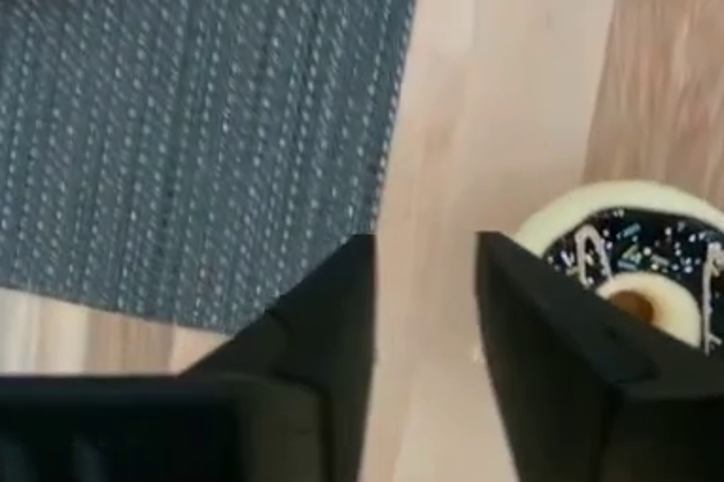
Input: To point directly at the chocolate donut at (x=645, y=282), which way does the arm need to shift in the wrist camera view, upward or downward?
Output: Down, in the image.
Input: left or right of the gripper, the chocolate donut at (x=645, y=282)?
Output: I'd say right.
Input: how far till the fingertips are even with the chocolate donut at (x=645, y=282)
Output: 5.3 centimeters ahead.
